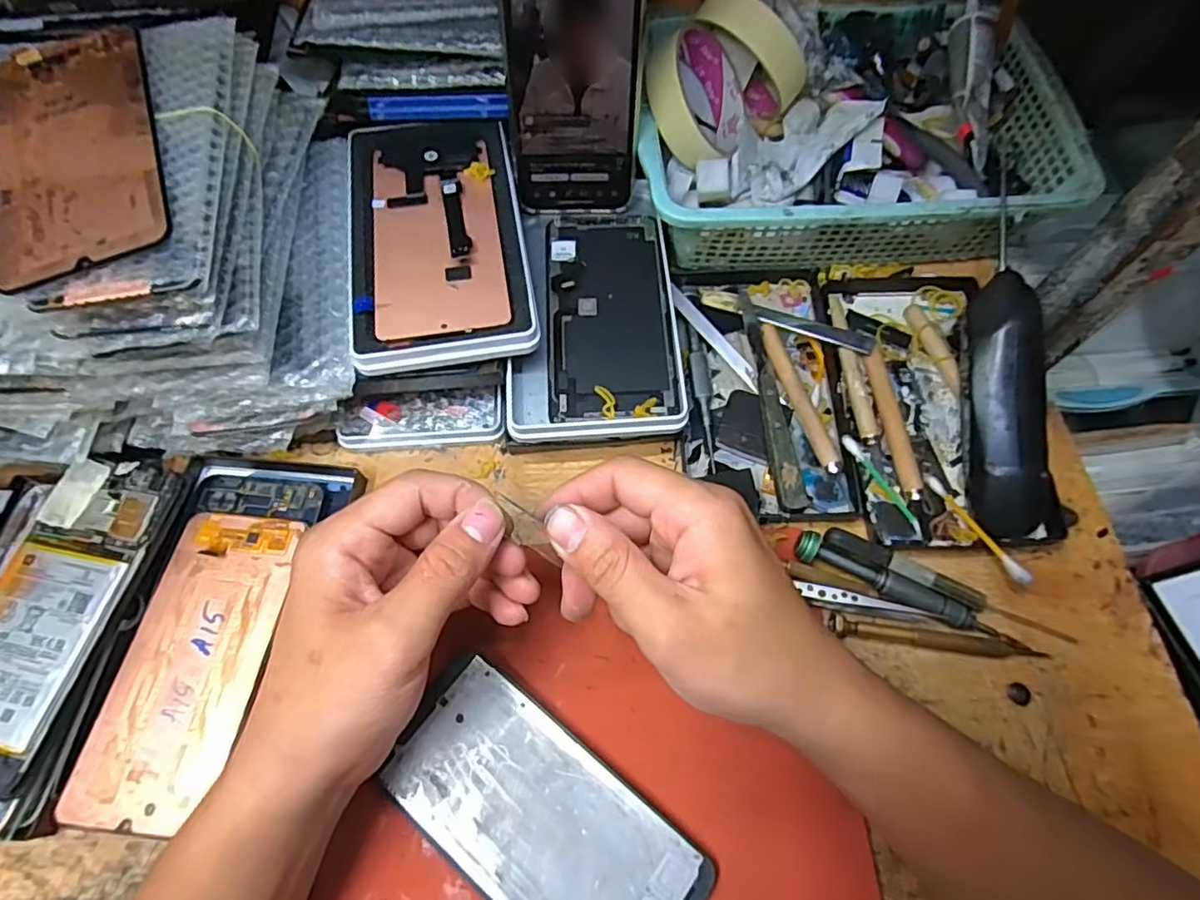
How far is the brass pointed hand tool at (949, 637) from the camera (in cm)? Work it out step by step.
Opposite edges: (825, 622), (1047, 654)
Real size across the line of sight ≈ 11.7 cm
Size in pixels = √((1047 − 825)² + (654 − 622)²) = 224 px
Focal length ≈ 610 px
Depth = focal length × real size / size in pixels = 610 × 11.7 / 224 = 31.9 cm
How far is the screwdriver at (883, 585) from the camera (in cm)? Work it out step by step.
Opposite edges: (796, 544), (992, 630)
Real size across the line of sight ≈ 11.3 cm
Size in pixels = √((992 − 796)² + (630 − 544)²) = 214 px
Depth = focal length × real size / size in pixels = 610 × 11.3 / 214 = 32.2 cm
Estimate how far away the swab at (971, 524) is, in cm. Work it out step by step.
Opposite edges: (924, 478), (1029, 585)
Real size across the line of sight ≈ 8.1 cm
Size in pixels = √((1029 − 924)² + (585 − 478)²) = 150 px
Depth = focal length × real size / size in pixels = 610 × 8.1 / 150 = 32.9 cm
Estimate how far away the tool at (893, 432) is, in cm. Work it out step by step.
Opposite edges: (871, 351), (915, 501)
Real size across the line of sight ≈ 9.5 cm
Size in pixels = √((915 − 871)² + (501 − 351)²) = 156 px
Depth = focal length × real size / size in pixels = 610 × 9.5 / 156 = 37.1 cm
